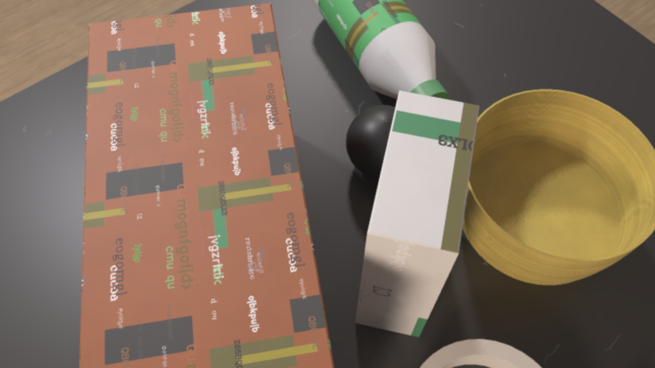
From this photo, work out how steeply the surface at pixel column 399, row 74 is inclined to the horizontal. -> 52°
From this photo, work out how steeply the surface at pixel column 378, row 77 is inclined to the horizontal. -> 80°
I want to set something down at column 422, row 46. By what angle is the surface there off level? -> 37°
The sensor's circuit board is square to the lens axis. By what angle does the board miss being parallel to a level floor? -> 30°
